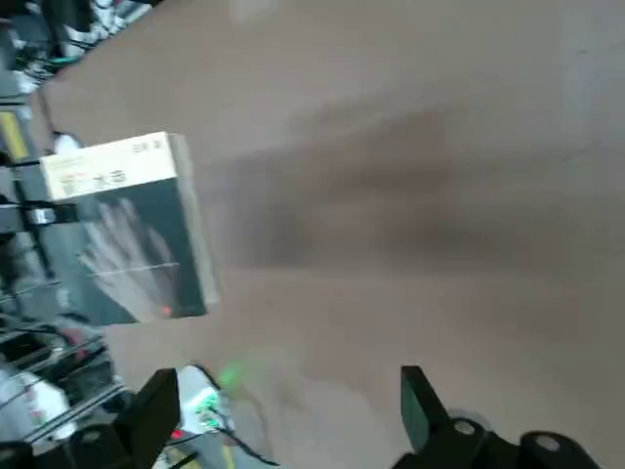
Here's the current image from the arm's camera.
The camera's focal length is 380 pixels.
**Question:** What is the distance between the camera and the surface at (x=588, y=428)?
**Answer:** I'd say 0.537 m.

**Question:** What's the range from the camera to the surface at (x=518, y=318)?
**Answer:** Roughly 0.552 m.

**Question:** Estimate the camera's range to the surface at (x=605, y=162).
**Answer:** It's roughly 0.442 m from the lens.

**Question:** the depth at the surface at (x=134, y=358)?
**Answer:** Looks like 1.433 m.

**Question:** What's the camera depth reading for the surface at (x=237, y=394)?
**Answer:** About 1.067 m.

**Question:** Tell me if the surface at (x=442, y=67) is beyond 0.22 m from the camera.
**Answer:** yes

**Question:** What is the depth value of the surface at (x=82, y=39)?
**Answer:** I'd say 1.011 m.

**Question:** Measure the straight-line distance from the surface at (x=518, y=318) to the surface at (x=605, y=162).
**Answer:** The distance is about 0.239 m.

